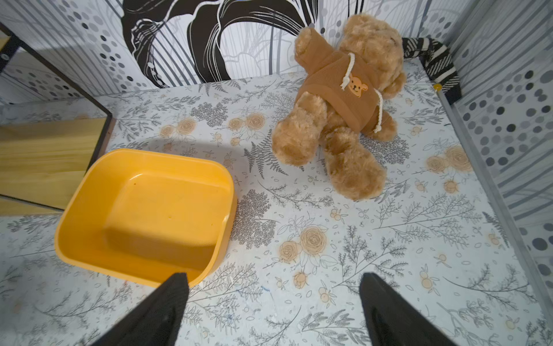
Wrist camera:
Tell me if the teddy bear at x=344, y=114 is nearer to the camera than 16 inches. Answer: Yes
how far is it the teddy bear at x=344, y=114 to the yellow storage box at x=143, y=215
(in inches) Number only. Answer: 14
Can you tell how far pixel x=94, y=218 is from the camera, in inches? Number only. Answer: 13
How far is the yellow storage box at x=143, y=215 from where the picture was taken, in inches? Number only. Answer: 13
